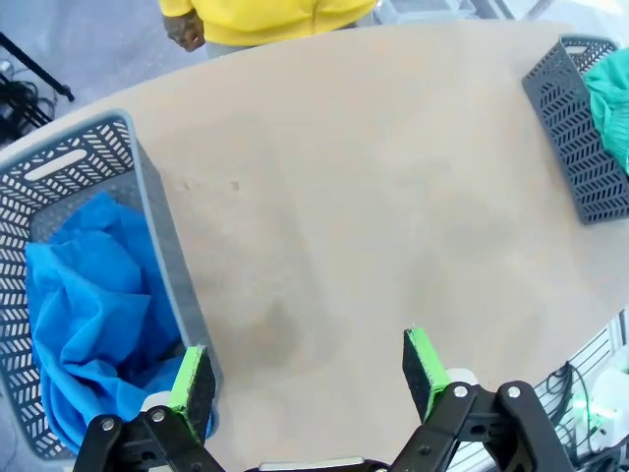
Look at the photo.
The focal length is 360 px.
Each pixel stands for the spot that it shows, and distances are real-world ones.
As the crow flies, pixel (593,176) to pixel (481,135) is 0.198m.
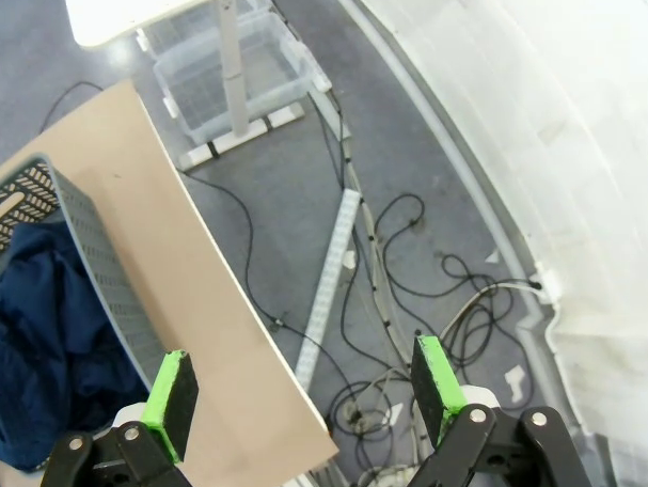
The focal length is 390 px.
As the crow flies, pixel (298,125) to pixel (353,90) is 0.283m.
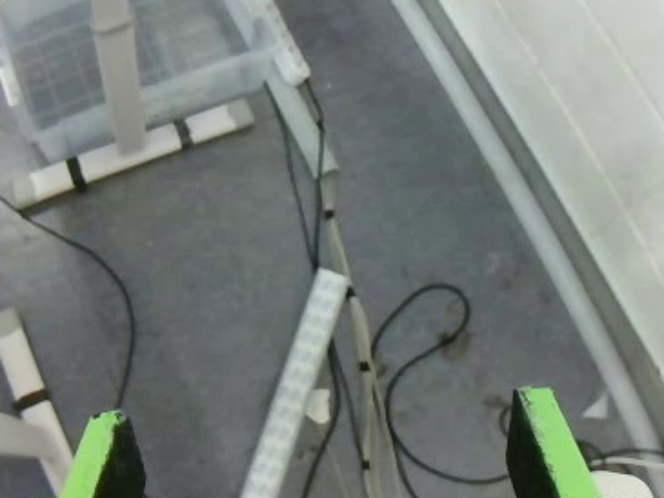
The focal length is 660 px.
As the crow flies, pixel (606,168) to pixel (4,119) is 1.220m.
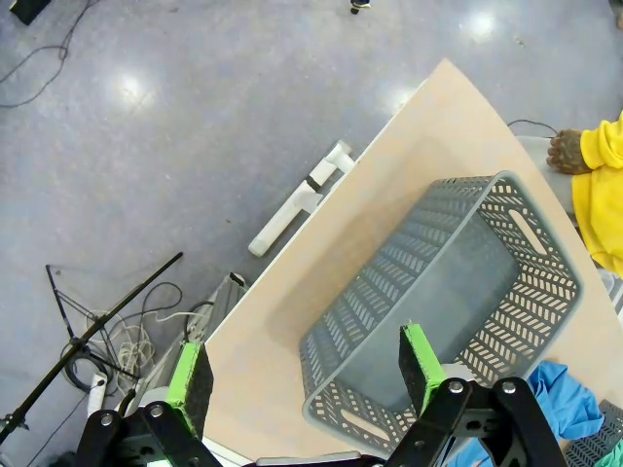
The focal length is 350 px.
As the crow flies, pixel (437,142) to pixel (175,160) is 1.006m.
